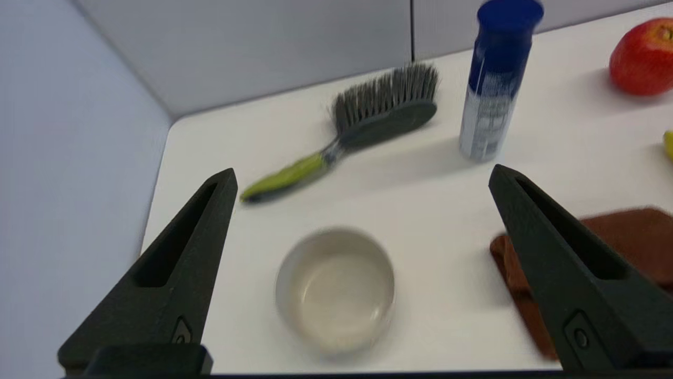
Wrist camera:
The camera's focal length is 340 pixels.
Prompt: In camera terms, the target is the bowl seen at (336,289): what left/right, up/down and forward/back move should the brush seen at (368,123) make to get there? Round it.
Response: 4 centimetres to the left; 19 centimetres down; 7 centimetres back

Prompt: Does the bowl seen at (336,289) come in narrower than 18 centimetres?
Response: yes

